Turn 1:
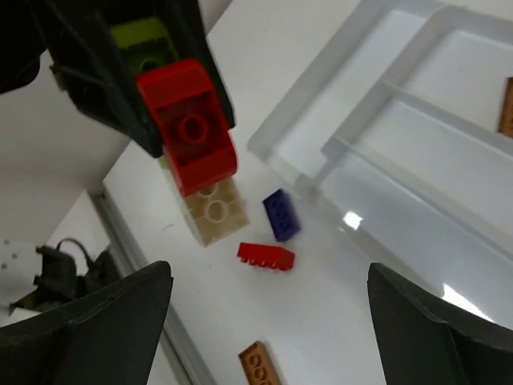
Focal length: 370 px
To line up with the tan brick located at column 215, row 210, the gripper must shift left.
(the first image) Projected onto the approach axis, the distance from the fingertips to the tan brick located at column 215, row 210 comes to 2.4in.
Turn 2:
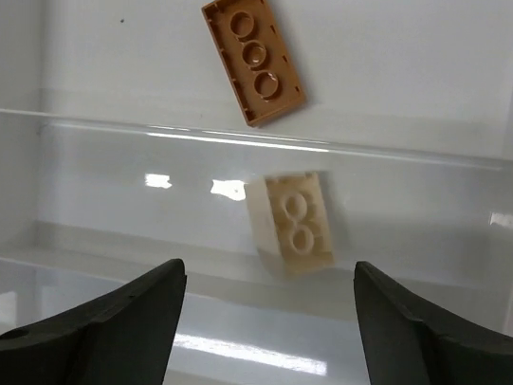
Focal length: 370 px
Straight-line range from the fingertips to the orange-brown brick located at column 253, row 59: 4.2in.
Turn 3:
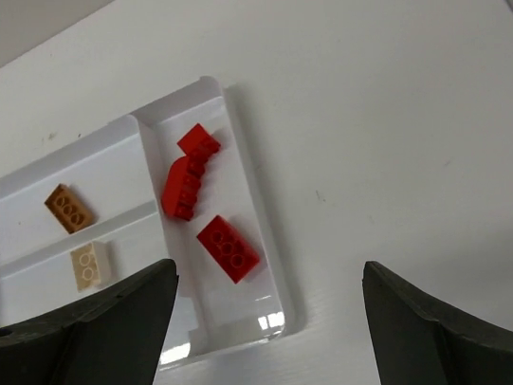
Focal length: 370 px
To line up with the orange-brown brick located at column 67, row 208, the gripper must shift left.
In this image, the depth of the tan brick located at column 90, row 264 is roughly 15.4in.
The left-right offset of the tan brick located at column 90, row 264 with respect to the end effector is 7.8in to the left.
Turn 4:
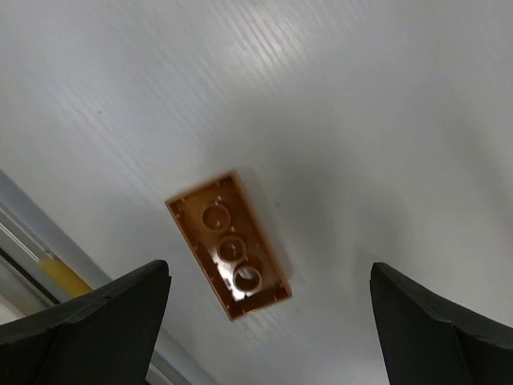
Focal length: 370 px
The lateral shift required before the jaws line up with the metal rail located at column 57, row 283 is 4.1in to the left.
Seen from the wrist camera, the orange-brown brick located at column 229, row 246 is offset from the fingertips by 0.7in to the left.
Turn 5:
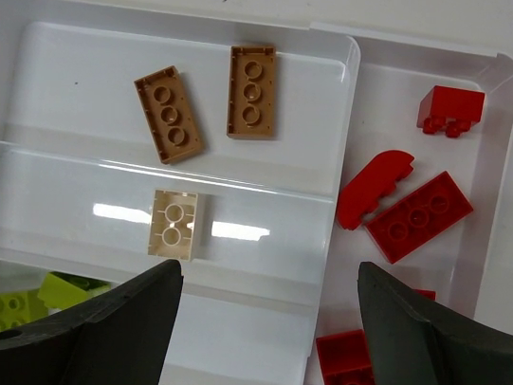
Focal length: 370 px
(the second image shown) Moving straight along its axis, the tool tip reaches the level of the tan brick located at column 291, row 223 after 1.3in.
